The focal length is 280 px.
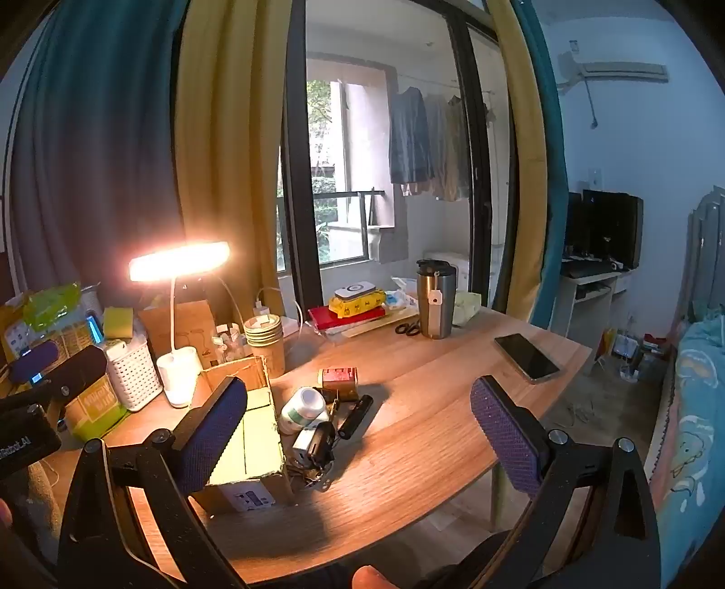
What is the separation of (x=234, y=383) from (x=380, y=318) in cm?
63.2

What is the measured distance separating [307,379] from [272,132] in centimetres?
54.6

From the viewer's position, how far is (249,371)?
46.4 cm

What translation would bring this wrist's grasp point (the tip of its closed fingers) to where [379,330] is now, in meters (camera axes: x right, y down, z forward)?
(0.048, 0.049, 0.548)

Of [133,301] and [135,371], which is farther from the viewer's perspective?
[133,301]

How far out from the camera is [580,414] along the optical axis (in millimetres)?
1040

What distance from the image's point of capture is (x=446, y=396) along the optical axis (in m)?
0.428

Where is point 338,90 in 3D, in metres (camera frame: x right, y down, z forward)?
(-0.157, -1.616, 1.763)

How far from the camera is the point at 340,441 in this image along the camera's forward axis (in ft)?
1.176

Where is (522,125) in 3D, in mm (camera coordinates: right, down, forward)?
(725, -756, 910)

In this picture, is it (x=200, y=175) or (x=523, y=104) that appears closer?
(x=200, y=175)

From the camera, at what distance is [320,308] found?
744mm

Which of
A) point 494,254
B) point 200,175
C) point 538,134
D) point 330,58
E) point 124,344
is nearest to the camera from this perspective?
point 124,344

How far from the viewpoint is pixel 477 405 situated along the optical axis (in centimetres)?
10.1

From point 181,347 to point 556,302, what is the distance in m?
1.405

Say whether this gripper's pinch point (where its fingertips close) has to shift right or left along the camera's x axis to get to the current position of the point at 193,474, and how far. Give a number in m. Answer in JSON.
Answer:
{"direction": "left", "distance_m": 0.051}

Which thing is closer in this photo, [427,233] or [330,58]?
[330,58]

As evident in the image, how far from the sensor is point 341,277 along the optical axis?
2491 millimetres

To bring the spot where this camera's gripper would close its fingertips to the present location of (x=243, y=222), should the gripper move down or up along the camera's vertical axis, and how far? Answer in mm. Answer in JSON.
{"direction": "up", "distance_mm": 209}

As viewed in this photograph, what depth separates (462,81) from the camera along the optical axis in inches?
36.75

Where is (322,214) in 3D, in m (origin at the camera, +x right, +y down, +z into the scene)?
(-0.326, -0.732, 2.430)

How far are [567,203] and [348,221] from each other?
1908 millimetres

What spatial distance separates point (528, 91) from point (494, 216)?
2.182 feet

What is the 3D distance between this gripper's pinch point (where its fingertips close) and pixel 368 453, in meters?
0.270

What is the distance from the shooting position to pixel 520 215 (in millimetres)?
1054

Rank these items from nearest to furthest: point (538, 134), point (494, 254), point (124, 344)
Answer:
1. point (124, 344)
2. point (538, 134)
3. point (494, 254)

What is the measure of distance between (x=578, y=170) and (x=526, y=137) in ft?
2.998
